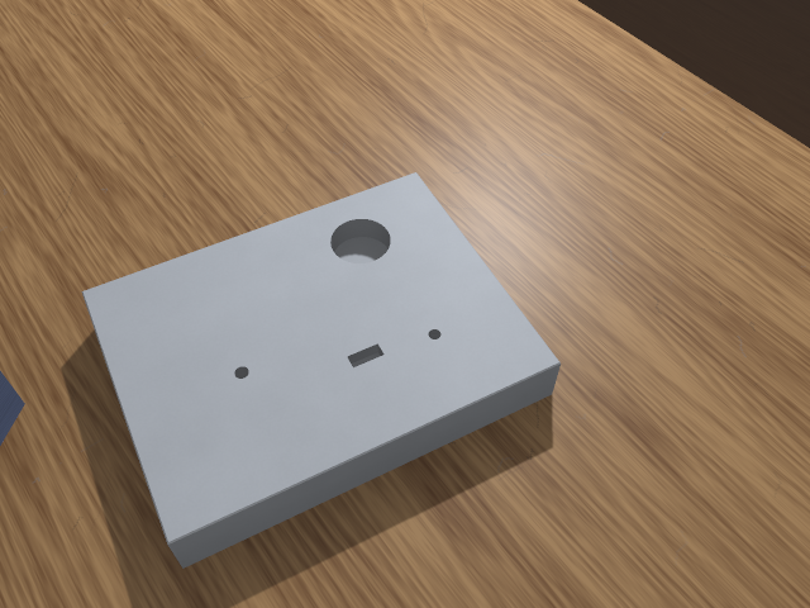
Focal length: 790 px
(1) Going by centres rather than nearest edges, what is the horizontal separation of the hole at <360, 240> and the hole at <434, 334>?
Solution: 5.3 centimeters
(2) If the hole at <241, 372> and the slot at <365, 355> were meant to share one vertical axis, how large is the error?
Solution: 4.3 centimeters
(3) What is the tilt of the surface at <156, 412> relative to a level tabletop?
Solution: 0°
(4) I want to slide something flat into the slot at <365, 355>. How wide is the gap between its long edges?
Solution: 0.5 centimeters
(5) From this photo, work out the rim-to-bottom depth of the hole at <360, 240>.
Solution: 1.1 centimeters
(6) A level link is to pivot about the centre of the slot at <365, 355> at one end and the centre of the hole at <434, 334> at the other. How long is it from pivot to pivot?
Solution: 2.6 centimeters
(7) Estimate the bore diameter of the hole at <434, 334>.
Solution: 0.5 centimeters
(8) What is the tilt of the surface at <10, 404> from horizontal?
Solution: 90°
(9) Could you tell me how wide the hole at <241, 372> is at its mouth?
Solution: 0.5 centimeters
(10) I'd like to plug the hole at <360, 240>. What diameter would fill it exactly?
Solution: 2.4 centimeters
